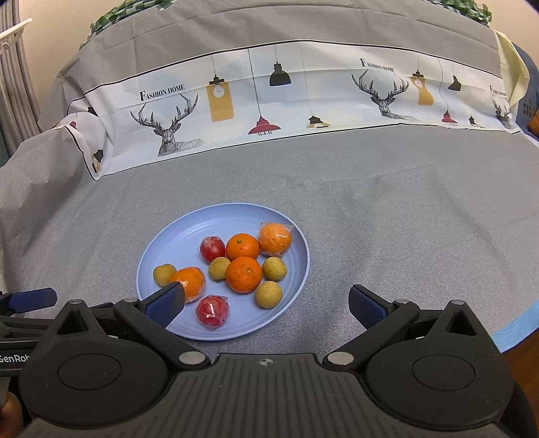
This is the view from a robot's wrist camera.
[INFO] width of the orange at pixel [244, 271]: 4 cm
